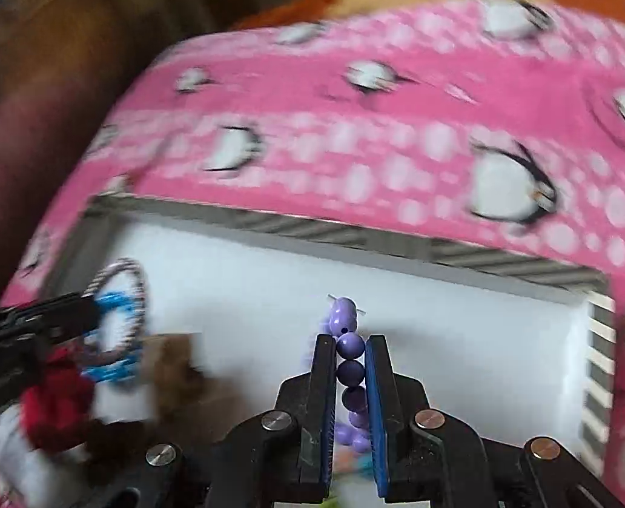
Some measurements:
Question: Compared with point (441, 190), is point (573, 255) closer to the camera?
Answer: Yes

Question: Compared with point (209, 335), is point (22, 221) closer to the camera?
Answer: No

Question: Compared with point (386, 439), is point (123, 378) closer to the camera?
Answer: No

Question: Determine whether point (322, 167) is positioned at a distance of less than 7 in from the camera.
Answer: No

